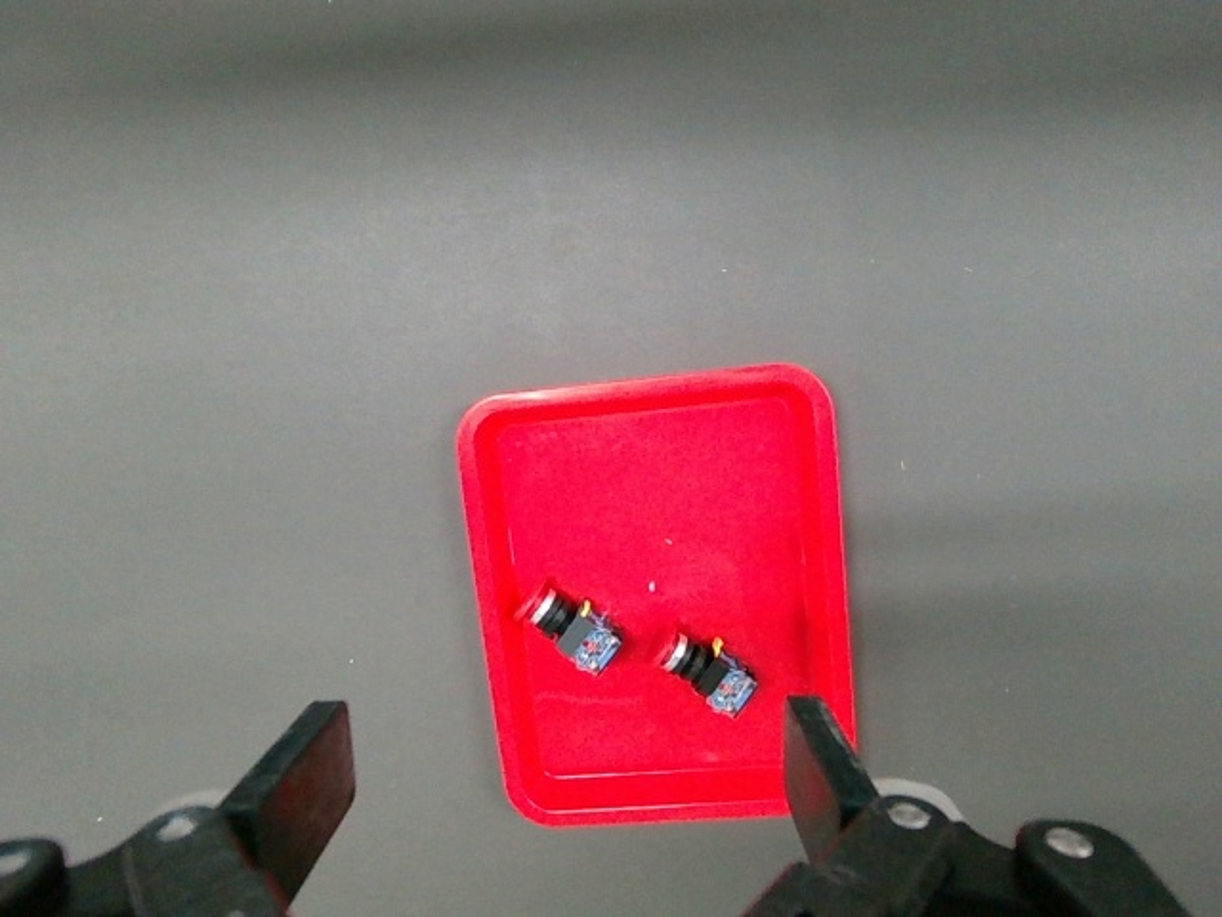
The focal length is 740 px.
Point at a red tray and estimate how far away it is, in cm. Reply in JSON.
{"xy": [673, 497], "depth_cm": 55.0}
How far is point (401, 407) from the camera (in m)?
0.560
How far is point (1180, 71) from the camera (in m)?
0.481
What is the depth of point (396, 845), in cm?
61.5
